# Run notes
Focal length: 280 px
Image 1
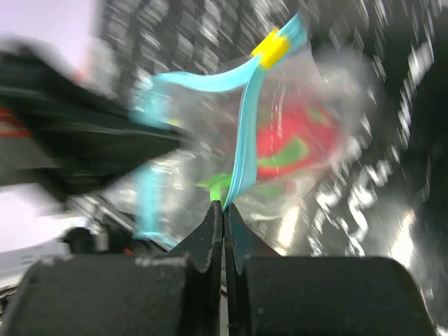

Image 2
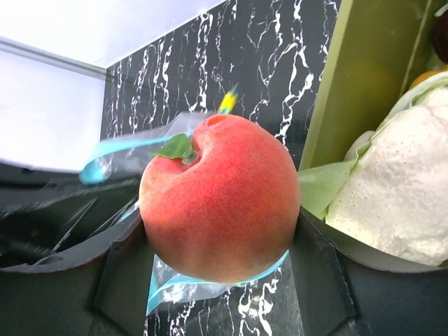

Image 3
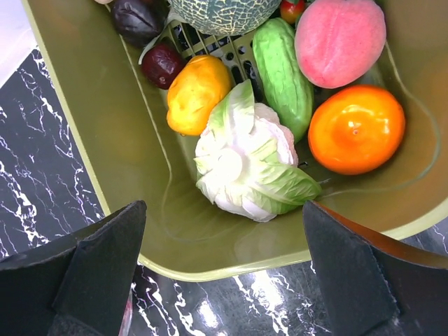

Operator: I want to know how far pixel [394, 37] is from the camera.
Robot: Approximately 22.6 cm.
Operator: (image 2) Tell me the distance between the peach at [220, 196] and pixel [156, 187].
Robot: Approximately 2.6 cm.
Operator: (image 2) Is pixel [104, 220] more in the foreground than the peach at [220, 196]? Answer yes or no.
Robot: No.
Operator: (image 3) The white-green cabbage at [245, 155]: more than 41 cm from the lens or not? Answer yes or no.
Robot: No.
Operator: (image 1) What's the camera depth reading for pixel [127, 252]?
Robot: Approximately 62.0 cm.
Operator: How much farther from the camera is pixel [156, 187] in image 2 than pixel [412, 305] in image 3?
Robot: 4.1 cm.
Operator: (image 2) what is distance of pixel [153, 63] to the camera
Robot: Approximately 67.6 cm.
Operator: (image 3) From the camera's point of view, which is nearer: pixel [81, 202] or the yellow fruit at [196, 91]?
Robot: The yellow fruit at [196, 91].
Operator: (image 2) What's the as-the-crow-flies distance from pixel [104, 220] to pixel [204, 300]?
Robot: Approximately 34.4 cm.
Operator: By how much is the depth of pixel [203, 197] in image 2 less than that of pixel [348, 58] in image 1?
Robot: 24.0 cm.
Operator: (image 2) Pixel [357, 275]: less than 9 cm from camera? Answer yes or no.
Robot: Yes.
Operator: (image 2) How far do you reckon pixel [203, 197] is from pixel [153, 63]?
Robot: Approximately 66.6 cm.
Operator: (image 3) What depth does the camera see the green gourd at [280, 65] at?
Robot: Approximately 26.4 cm.
